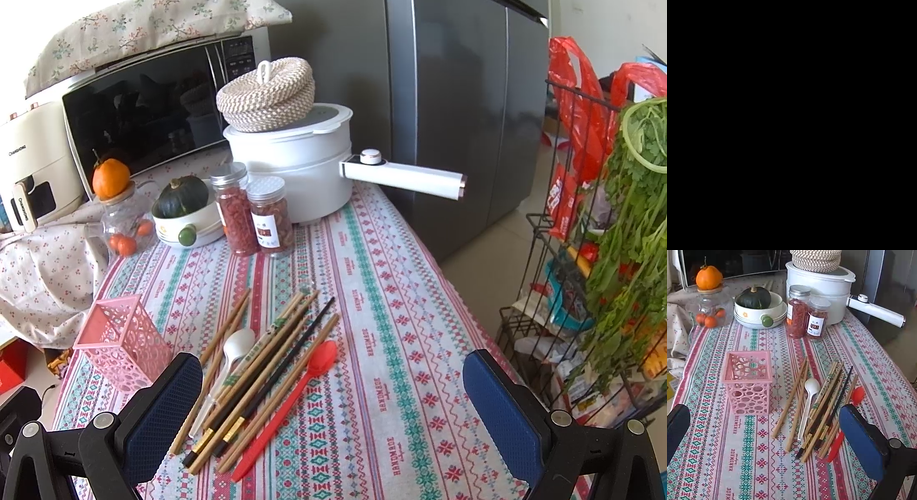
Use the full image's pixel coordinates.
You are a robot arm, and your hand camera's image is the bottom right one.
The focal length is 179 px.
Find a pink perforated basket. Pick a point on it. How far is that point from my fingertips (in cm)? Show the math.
Where the fingertips would meet: at (765, 401), depth ≈ 13.1 cm
Pink perforated basket: at (748, 381), depth ≈ 25.7 cm
Ahead = object depth - fingertip depth = 25.7 - 13.1 = 12.6 cm
Right of the fingertips ≈ -2.4 cm
Down from the fingertips ≈ 0.5 cm
Total distance = √(ahead² + right² + down²) = √(12.6² + (-2.4)² + 0.5²) = 12.8 cm
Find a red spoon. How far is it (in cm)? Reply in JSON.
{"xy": [857, 395], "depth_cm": 34.1}
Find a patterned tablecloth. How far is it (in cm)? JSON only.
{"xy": [747, 483], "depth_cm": 21.9}
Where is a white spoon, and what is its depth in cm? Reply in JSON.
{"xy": [807, 399], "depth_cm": 34.6}
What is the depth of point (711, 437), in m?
0.282
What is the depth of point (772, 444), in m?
0.276
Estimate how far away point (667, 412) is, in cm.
64.6
